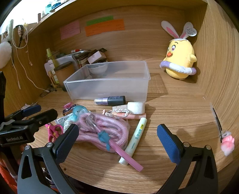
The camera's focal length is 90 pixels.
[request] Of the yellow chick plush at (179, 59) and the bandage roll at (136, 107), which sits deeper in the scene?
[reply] the yellow chick plush
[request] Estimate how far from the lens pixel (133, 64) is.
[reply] approximately 0.334 m
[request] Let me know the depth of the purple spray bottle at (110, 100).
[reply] approximately 0.241 m
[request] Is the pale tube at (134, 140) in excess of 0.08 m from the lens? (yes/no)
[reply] yes
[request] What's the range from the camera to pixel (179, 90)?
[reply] approximately 0.268 m
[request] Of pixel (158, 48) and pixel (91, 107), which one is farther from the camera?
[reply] pixel (158, 48)
